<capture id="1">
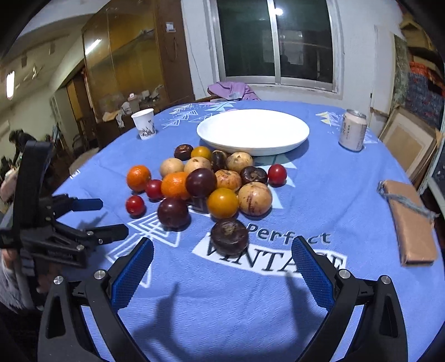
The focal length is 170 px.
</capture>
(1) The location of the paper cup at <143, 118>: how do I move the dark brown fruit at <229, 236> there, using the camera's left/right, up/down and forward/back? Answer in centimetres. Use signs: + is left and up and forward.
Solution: (24.4, 25.7, 26.2)
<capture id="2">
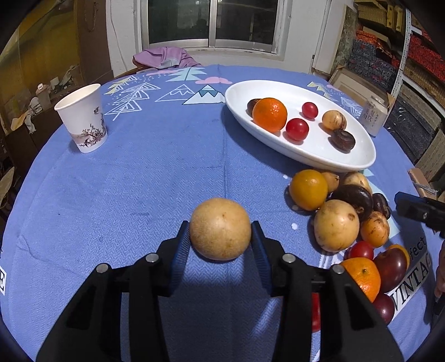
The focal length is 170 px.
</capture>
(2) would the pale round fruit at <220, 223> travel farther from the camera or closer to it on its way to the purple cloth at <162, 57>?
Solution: farther
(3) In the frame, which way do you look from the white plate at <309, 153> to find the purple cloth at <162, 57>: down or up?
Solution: up
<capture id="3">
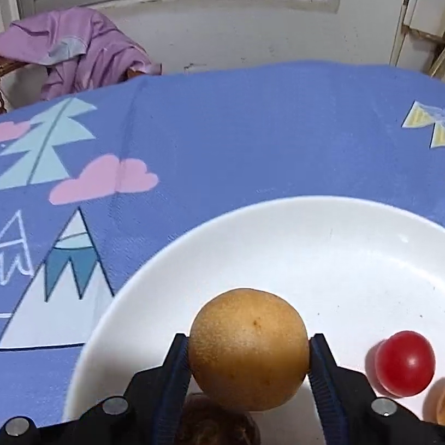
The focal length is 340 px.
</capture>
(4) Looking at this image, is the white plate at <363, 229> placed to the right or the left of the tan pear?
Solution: right
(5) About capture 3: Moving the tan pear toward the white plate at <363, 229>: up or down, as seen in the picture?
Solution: up
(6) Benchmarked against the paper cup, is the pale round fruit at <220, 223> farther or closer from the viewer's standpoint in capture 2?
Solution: closer
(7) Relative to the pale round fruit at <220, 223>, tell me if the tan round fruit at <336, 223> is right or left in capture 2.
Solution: right
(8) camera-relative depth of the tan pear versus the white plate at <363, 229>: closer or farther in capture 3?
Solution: closer
